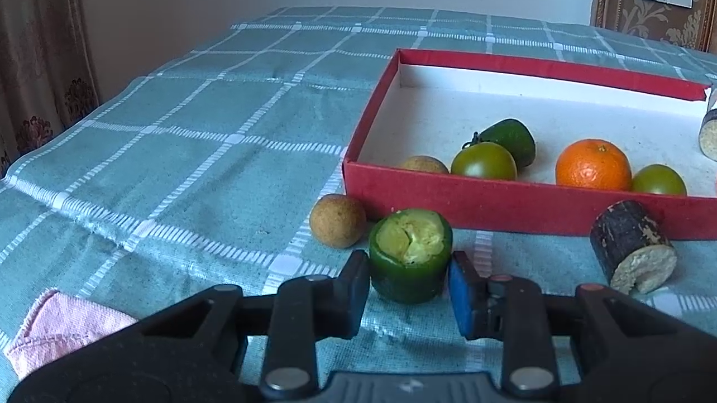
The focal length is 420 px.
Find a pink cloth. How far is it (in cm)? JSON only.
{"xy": [82, 317], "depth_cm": 12.6}
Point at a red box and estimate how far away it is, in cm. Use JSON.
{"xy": [427, 102], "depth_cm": 33.6}
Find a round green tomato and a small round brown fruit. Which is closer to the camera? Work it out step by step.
Round green tomato: at (489, 161), depth ≈ 20.8 cm
Small round brown fruit: at (337, 219), depth ≈ 18.7 cm
Compare the depths: 18.7 < 20.8
Closer to the camera: small round brown fruit
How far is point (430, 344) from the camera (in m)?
0.152
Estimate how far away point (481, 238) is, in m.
0.206
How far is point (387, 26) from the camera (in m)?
0.557
